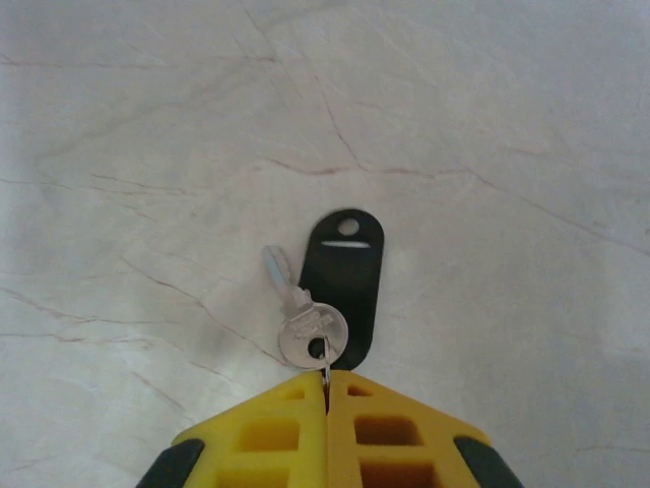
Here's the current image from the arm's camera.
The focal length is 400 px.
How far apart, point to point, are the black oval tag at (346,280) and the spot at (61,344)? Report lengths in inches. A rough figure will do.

Roughly 3 inches.

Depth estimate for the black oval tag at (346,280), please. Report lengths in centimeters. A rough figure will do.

11 centimeters.

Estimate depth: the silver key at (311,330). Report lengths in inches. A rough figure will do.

4 inches from the camera.

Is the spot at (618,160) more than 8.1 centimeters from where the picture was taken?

yes

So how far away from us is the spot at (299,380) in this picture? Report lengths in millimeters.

I'd say 86 millimeters.

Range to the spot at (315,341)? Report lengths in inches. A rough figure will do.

Estimated at 4 inches.

